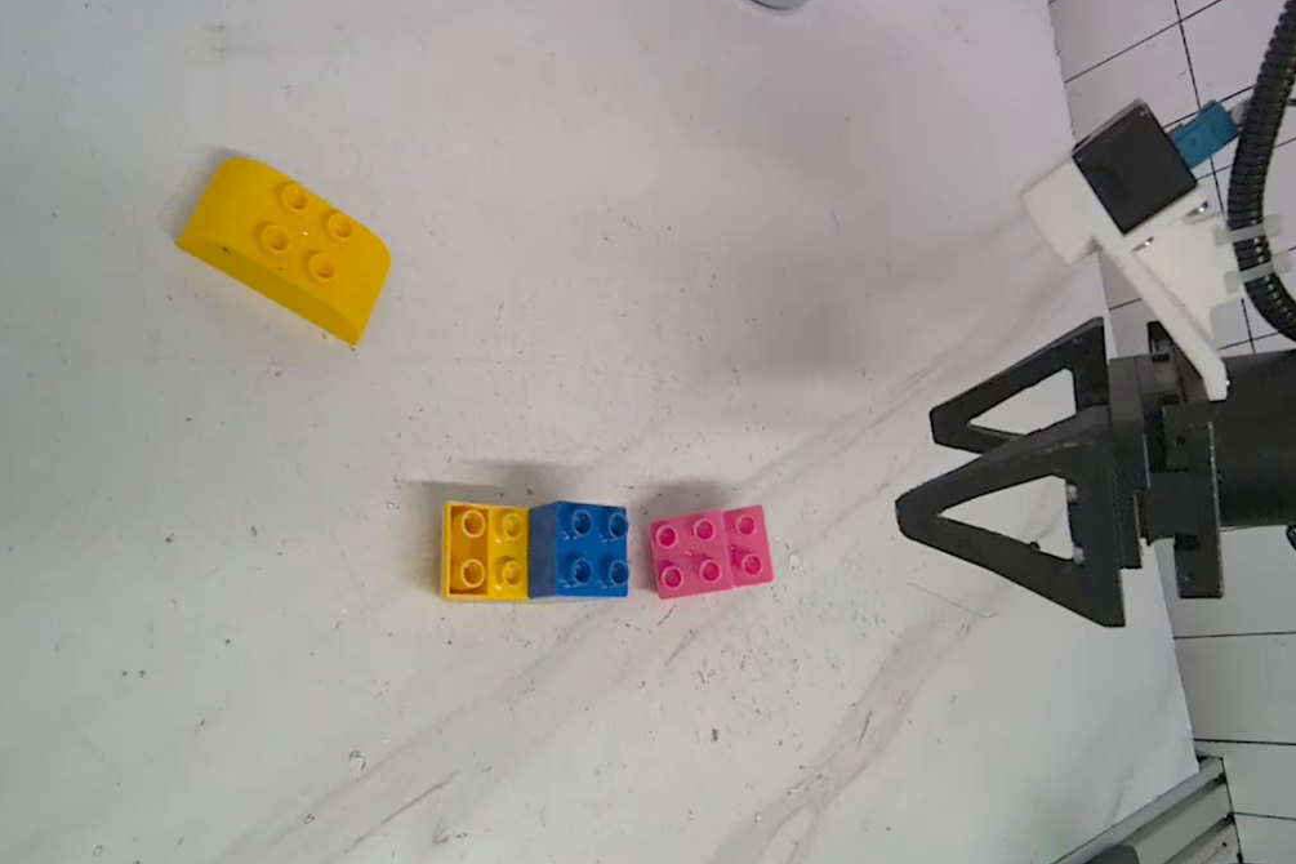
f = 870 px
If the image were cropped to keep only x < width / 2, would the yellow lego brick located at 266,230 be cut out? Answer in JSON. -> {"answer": "no"}
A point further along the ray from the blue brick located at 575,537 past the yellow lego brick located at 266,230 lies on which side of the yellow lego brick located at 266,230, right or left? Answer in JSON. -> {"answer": "left"}
